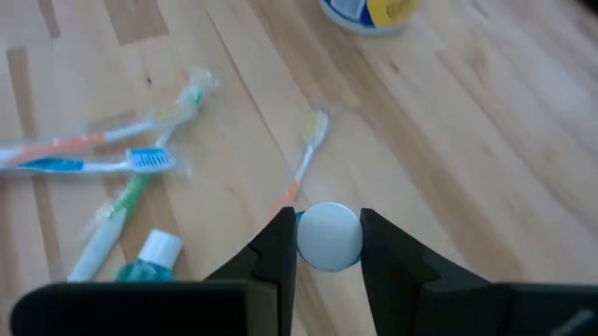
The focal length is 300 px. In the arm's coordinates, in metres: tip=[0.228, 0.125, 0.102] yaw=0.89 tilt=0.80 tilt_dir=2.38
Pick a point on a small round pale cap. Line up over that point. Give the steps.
Small round pale cap: pixel (329, 237)
Spot straight below the gripper: (328, 220)
Offset right in the picture ≈ -0.002 m
Offset up in the picture ≈ -0.010 m
Picture right, in the arm's axes = (cos(yaw), sin(yaw)) = (cos(0.89), sin(0.89)) = (0.629, 0.777)
Picture up, in the arm's axes = (-sin(yaw), cos(yaw)) = (-0.777, 0.629)
Move = offset right × picture right + offset up × picture up = -0.002 × (0.629, 0.777) + (-0.010) × (-0.777, 0.629) = (0.007, -0.008) m
Target = tip + move = (0.228, 0.125) + (0.007, -0.008) = (0.235, 0.117) m
Distance to move = √(0.007² + (-0.008)²) = 0.011 m
Lined up before the move (within 0.02 m)? 0.011 < 0.02, so yes
